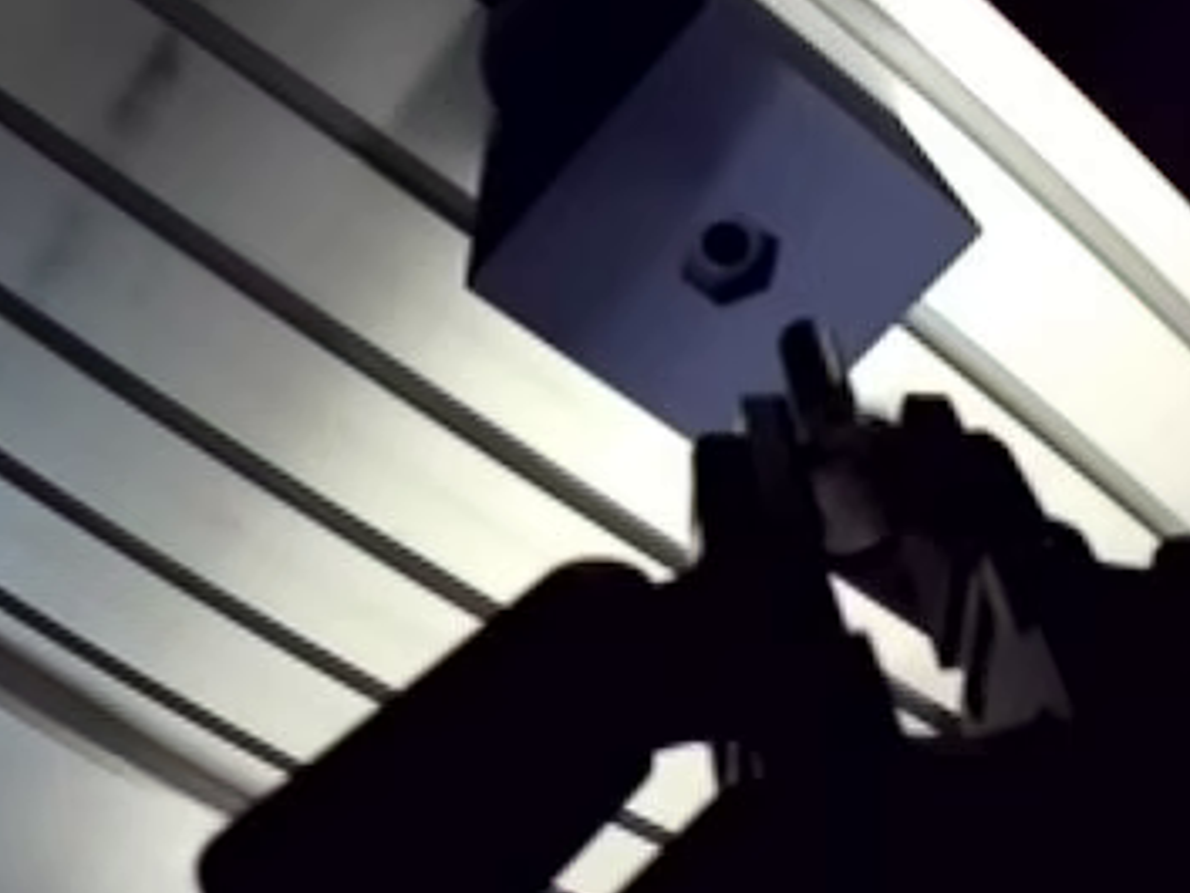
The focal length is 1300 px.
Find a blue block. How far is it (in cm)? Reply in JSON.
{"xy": [696, 180], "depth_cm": 24.7}
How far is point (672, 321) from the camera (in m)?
0.26
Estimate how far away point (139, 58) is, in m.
0.30
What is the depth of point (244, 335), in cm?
33.7
